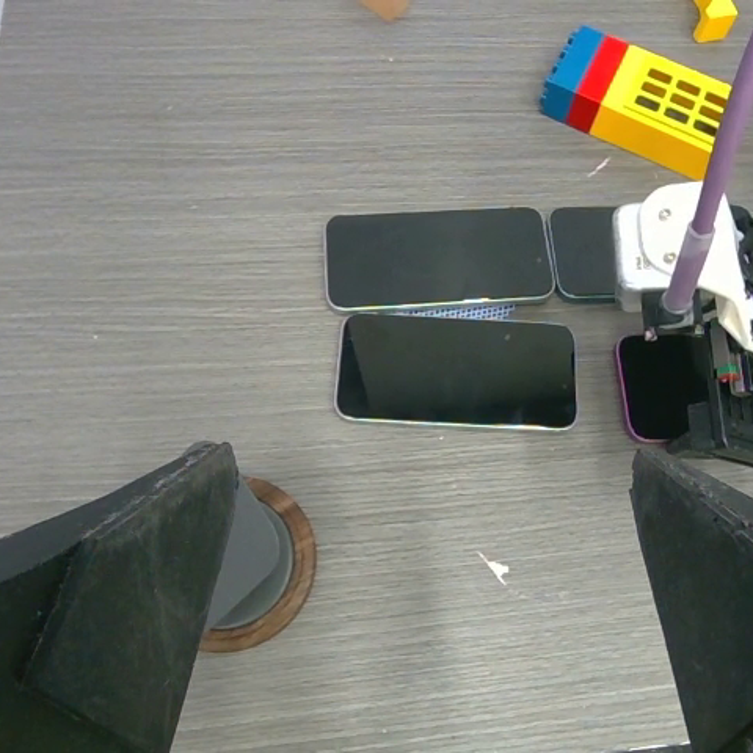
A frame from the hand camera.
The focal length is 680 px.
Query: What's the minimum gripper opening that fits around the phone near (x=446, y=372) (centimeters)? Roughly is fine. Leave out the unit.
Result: 7
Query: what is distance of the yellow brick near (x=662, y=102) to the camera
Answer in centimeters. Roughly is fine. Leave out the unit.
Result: 47
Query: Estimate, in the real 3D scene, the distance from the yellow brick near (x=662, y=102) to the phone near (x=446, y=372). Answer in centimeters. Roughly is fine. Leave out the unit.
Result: 25
